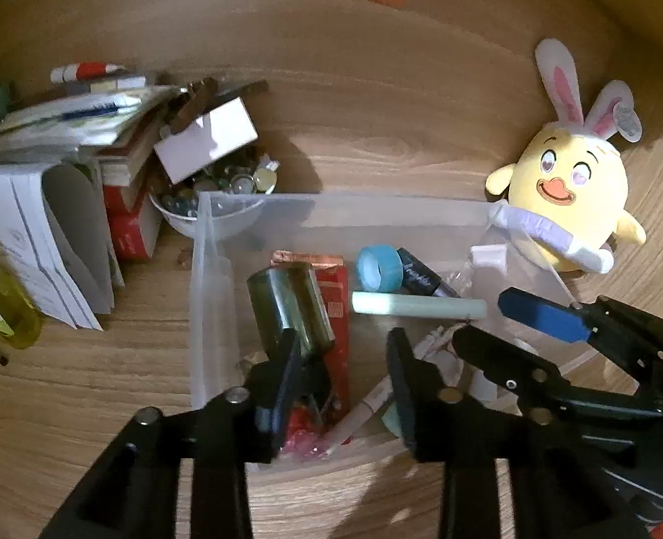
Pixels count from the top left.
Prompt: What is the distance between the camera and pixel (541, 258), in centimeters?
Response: I'd say 21.3 centimeters.

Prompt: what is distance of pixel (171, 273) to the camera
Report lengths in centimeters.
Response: It's 22.7 centimeters away.

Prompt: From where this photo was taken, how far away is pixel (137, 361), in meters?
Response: The camera is 0.173 meters from pixel (137, 361).

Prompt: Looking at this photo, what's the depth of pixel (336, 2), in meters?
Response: It's about 0.183 meters away.

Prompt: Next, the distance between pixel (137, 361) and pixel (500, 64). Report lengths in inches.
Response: Around 17.0 inches.

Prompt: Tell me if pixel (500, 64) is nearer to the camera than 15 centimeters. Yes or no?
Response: no

